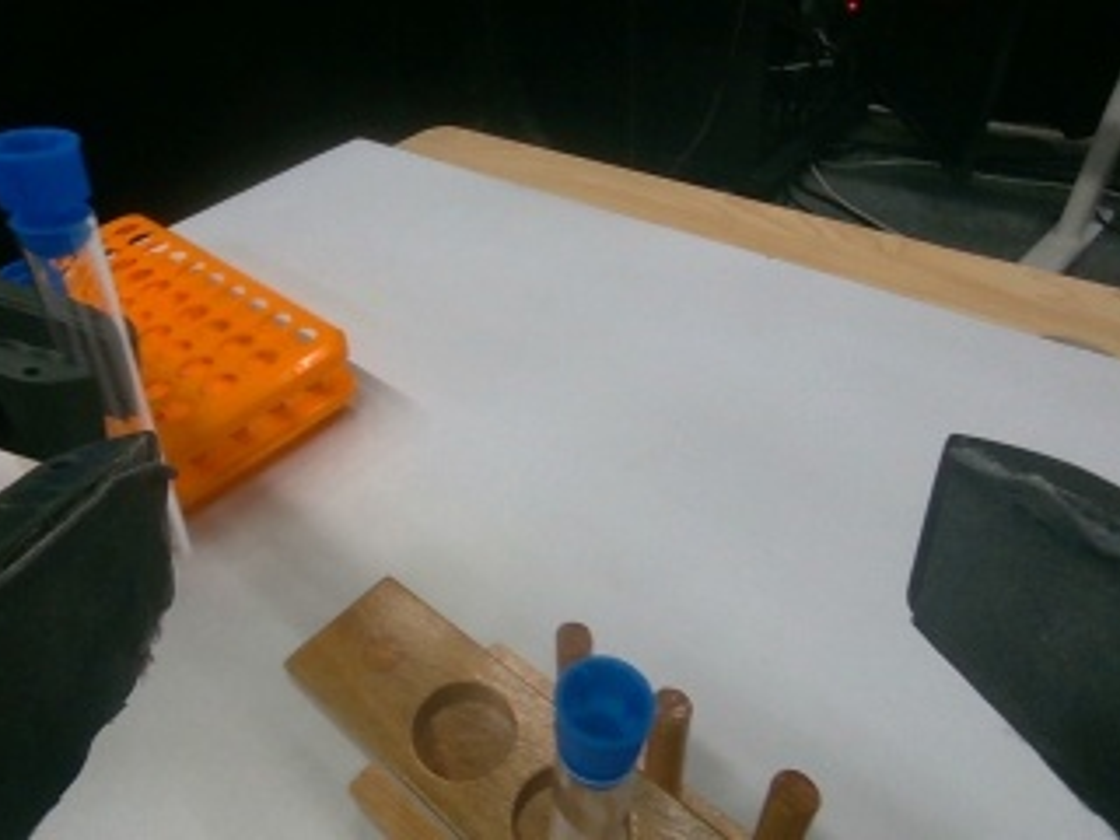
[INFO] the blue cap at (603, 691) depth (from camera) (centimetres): 12.7
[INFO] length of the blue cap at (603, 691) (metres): 0.021
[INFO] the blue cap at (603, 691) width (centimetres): 1.5
